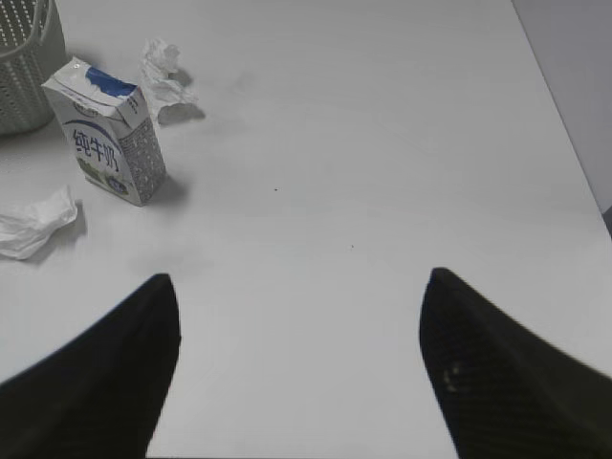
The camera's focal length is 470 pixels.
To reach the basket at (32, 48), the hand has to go left.
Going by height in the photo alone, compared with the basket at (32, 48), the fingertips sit lower.
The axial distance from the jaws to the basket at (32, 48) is 32 cm.
